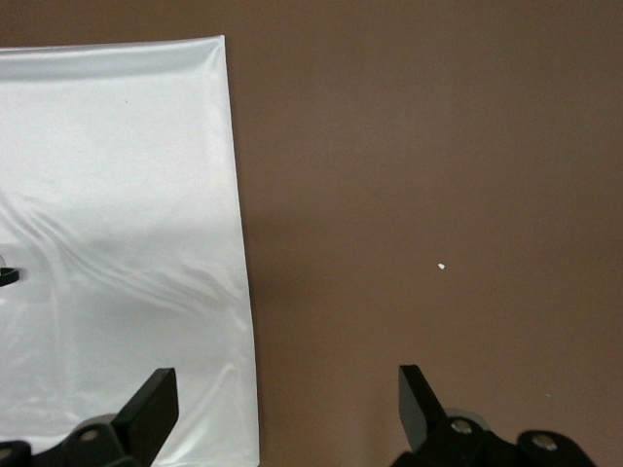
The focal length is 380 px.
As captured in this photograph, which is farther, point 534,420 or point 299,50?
point 534,420

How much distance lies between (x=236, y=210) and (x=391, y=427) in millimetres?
444

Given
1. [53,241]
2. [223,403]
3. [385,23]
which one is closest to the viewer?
[385,23]

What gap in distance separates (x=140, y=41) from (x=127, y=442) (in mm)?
563

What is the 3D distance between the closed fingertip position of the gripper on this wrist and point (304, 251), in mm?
417

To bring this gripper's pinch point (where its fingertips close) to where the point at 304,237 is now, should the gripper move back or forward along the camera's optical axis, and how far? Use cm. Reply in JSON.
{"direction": "forward", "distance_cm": 41.2}

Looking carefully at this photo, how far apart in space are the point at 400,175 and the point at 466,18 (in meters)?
0.237

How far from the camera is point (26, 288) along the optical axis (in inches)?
22.67

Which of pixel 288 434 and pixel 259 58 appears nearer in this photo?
pixel 259 58

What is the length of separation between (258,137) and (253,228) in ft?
0.439

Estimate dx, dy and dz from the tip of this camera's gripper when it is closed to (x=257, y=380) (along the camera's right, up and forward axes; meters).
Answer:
(-0.081, -0.178, 0.448)

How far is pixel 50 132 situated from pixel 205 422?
50.8 cm

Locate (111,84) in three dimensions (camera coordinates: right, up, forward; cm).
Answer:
(-28.8, 21.5, 53.1)

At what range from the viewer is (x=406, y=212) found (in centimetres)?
57.3

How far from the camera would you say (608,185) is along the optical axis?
57.2 centimetres

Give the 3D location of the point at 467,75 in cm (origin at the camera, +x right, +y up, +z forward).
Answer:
(22.3, 23.2, 54.2)

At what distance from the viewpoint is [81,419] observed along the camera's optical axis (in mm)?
614

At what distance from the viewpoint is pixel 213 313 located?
1.934 ft

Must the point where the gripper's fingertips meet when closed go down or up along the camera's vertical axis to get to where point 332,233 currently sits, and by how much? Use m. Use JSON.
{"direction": "up", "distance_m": 0.063}

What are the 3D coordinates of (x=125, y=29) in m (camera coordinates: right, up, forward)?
(-0.264, 0.288, 0.522)

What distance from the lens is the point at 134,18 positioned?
0.520 metres

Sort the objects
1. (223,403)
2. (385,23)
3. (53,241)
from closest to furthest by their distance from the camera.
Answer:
1. (385,23)
2. (53,241)
3. (223,403)

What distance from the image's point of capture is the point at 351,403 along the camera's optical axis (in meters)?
0.623

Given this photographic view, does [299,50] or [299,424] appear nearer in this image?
[299,50]

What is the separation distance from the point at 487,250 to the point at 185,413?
55.3 centimetres

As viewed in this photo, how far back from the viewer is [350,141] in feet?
1.816

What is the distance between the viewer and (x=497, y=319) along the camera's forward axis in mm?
604
